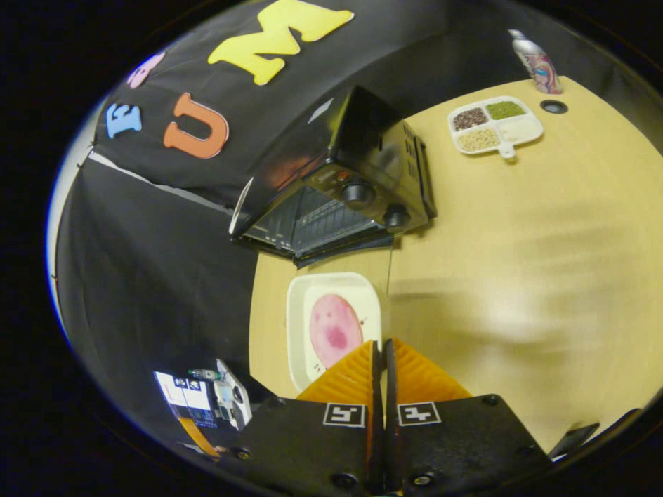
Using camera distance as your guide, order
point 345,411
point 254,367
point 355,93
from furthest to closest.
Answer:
point 254,367, point 355,93, point 345,411

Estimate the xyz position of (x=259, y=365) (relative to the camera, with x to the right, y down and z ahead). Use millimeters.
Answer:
(-263, 430, 639)

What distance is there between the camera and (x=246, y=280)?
1210 millimetres

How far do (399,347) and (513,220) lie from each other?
0.234 meters

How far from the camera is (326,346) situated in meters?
0.192

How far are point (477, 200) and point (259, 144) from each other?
0.683 meters

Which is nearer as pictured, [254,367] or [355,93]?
[355,93]

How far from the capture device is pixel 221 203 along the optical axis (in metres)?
1.056

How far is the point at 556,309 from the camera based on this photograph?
14.1 cm

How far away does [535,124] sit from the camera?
18.5 centimetres

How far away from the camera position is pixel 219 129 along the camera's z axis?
589mm

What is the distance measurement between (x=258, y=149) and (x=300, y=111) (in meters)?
0.232

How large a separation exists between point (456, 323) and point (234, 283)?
1174mm

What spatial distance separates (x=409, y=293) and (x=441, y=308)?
58 millimetres

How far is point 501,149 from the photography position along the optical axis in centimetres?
22.9

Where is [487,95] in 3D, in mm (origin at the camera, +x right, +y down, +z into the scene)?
(292, -371, 278)

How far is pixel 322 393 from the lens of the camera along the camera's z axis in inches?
3.28

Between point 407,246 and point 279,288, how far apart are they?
0.421 meters

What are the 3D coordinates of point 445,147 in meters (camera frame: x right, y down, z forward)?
(0.196, -0.213, 0.337)

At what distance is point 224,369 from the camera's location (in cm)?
94.4

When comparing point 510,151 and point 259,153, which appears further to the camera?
point 259,153

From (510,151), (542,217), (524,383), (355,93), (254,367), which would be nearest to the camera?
(524,383)

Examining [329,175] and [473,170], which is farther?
[473,170]
